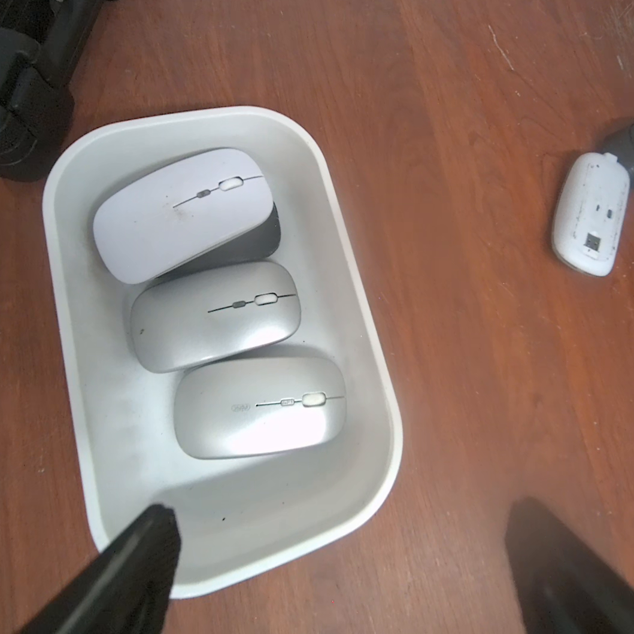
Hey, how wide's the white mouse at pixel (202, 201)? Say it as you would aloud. Six centimetres
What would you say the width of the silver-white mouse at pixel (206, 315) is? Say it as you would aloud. Six centimetres
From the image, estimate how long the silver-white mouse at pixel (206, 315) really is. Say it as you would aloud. Eleven centimetres
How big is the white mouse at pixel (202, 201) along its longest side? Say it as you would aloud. Eleven centimetres
